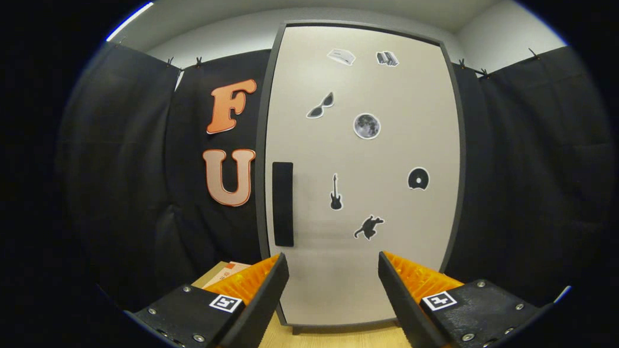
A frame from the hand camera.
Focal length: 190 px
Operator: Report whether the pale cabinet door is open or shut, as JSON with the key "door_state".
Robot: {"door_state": "shut"}
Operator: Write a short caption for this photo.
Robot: Gripper facing a sticker-covered cabinet
Operator: I want to know how far the light cardboard box at x=227, y=271 is from the spot at pixel x=478, y=117.
Robot: 1.460 metres.
Operator: Is the distance from the camera to the light cardboard box at x=227, y=271 greater than the distance to the shoe cabinet at x=362, y=191? Reply YES or NO.
Robot: YES.
Operator: At what distance from the camera does the black vertical handle at x=283, y=203 appear?
Robot: 0.280 metres.
Operator: If I drew a straight line from the shoe cabinet at x=362, y=191 to the black vertical handle at x=283, y=203, how long would it be?
Robot: 0.125 metres.
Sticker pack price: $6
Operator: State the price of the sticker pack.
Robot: $6
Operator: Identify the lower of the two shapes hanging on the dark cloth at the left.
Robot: It is a pale orange letter U.
